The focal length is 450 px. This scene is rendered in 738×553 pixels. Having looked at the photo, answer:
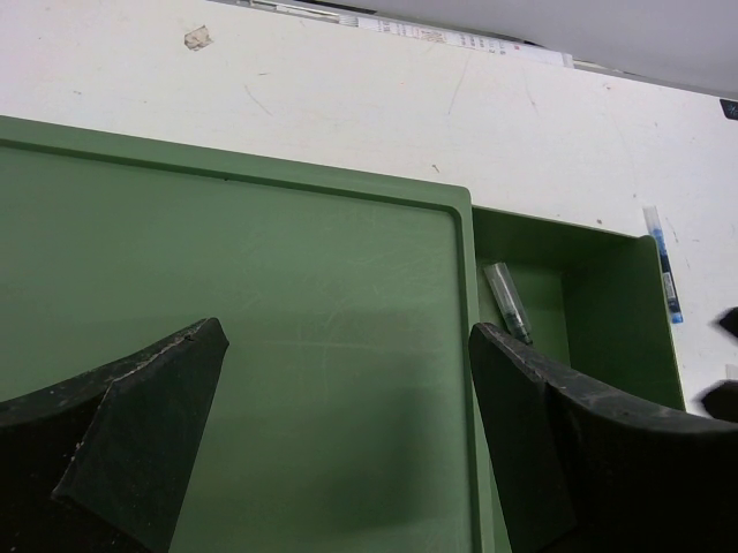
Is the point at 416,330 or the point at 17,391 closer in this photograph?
the point at 17,391

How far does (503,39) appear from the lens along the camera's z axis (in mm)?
582

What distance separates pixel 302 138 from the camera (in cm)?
43.8

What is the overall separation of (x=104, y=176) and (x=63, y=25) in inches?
14.19

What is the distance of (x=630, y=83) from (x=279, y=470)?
68.5 centimetres

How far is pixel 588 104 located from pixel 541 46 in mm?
103

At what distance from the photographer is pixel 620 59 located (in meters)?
0.618

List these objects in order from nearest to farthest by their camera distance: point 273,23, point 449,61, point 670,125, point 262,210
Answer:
point 262,210, point 273,23, point 449,61, point 670,125

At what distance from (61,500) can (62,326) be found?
0.085 meters

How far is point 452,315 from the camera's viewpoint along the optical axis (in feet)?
0.598

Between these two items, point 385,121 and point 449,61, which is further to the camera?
point 449,61

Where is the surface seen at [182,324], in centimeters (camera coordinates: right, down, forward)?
(-6.0, 1.5, 15.2)

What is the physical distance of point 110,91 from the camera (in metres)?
0.398

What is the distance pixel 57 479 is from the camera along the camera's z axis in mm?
72

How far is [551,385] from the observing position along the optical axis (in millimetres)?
89

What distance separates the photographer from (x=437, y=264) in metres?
0.187

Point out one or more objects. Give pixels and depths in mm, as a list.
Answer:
- green drawer (577, 300): 277 mm

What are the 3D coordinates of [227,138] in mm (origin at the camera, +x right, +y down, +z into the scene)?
(-122, -131, 416)
